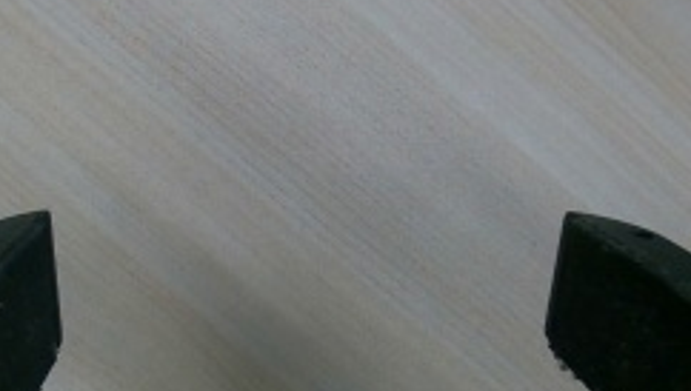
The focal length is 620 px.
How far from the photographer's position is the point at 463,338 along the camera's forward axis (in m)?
0.153

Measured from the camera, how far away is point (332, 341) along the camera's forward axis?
0.476 ft

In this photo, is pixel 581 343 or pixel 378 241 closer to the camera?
pixel 581 343

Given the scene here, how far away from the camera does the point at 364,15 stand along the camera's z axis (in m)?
0.158

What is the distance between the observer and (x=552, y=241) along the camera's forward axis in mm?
162

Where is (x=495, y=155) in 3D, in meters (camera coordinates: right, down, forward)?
(0.036, -0.010, 0.162)

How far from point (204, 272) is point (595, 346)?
0.081m

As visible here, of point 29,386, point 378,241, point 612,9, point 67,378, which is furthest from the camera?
point 612,9

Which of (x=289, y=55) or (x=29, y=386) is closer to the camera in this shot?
(x=29, y=386)

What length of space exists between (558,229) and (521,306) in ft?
0.071

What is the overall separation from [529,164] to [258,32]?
0.075 m

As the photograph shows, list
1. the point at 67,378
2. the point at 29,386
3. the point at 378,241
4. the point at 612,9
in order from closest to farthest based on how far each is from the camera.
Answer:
the point at 29,386, the point at 67,378, the point at 378,241, the point at 612,9

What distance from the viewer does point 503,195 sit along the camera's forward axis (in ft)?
0.527

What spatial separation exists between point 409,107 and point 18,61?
0.310 ft

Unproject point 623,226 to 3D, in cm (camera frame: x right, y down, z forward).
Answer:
(3.9, 0.5, 9.6)

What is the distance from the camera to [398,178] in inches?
6.09

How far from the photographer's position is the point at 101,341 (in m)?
0.132

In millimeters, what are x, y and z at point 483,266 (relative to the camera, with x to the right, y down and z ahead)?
(33, 17, 157)

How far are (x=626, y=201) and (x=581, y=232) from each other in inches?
3.18

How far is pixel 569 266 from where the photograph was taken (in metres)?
0.100

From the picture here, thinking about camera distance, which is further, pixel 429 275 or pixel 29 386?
pixel 429 275

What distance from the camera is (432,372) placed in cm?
15.0

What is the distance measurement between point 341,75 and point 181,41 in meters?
0.040
